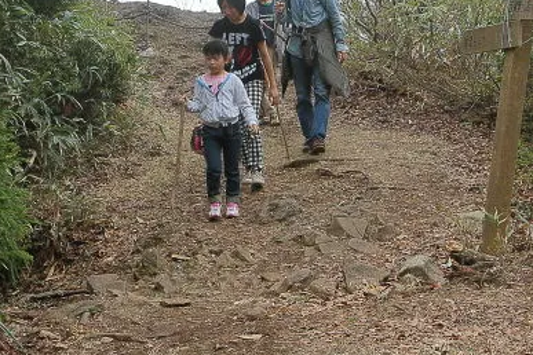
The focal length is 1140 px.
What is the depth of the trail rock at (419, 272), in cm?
691.8
